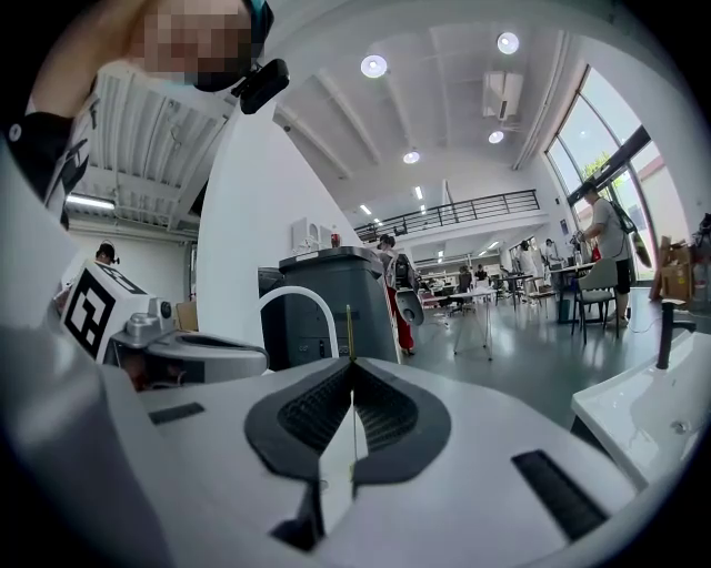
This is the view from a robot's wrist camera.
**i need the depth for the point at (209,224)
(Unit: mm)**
About 546 mm.

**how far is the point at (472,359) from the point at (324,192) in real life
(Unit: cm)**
About 344.9 cm.

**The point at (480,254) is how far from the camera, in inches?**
About 194.7 in.

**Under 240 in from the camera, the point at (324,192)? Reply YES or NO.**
YES.

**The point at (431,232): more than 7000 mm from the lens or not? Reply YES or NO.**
NO.

